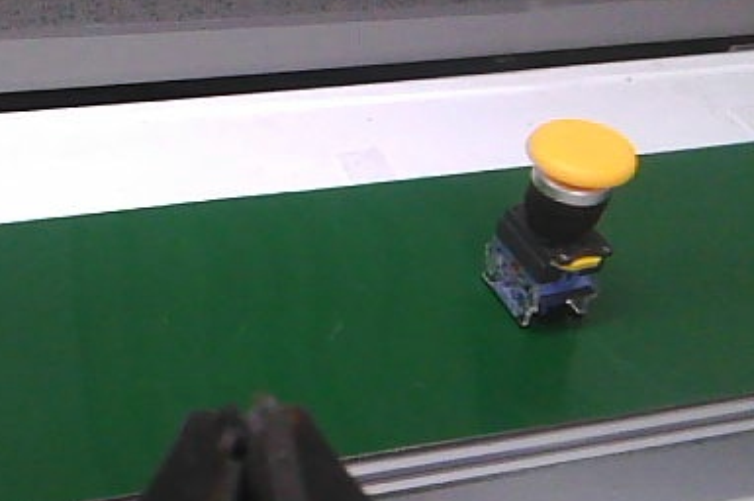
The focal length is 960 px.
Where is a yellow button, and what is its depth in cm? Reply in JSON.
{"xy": [578, 153], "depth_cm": 34.3}
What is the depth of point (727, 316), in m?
0.38
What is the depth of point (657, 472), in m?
0.41
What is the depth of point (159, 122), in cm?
59.9
